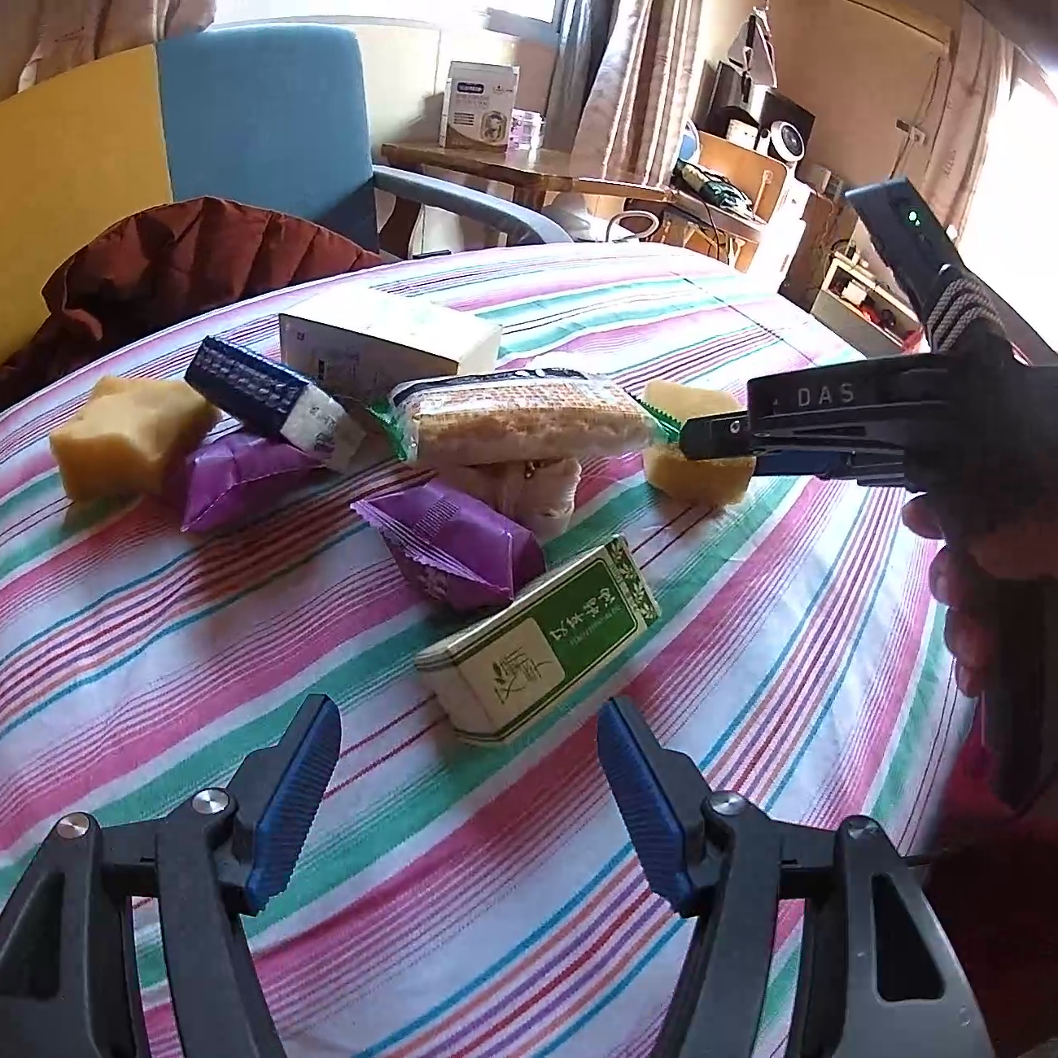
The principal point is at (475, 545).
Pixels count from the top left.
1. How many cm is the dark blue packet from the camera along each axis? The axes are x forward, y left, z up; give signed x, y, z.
(16.5, 7.1, 6.1)
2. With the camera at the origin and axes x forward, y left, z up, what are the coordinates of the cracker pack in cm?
(16.4, -2.1, 5.0)
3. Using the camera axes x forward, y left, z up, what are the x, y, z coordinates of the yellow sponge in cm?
(16.6, 13.8, 5.3)
